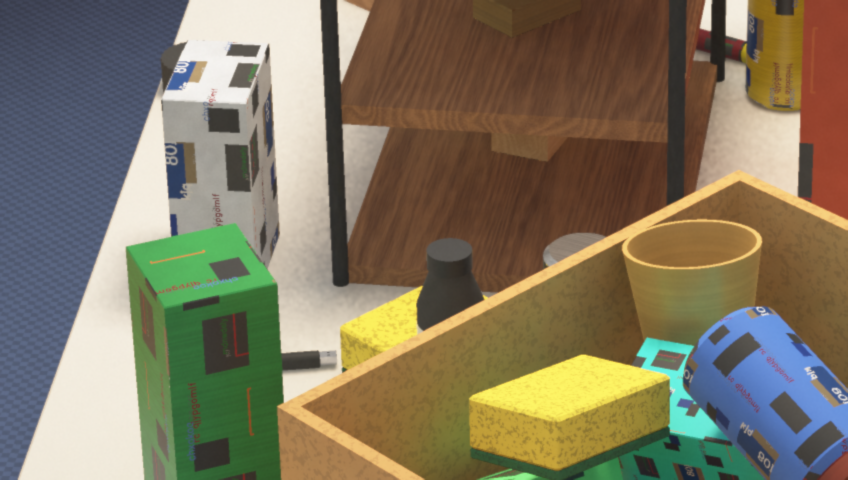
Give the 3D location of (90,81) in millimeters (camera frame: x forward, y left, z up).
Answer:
(4226, 414, 197)

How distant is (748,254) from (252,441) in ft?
1.074

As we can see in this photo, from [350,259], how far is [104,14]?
1991 mm

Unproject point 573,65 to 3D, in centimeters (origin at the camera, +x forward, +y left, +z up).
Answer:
(242.1, -10.6, 12.4)

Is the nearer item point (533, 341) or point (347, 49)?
point (533, 341)

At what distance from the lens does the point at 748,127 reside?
2639 mm

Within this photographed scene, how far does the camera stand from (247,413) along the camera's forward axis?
2079 millimetres

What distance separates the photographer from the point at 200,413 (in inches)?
81.36

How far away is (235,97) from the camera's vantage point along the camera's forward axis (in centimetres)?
236.3

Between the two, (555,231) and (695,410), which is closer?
(695,410)

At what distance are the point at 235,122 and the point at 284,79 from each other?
367 millimetres

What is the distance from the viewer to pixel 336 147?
2.390 metres

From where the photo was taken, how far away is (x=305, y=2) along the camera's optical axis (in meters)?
2.846

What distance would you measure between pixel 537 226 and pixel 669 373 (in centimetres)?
41.5

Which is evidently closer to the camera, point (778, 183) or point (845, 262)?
point (845, 262)

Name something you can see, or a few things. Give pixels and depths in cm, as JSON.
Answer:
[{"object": "box", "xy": [222, 142], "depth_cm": 237.4}, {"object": "sponge", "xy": [569, 417], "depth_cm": 196.4}]

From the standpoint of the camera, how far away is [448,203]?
2517 millimetres

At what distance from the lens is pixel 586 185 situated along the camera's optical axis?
2.535m
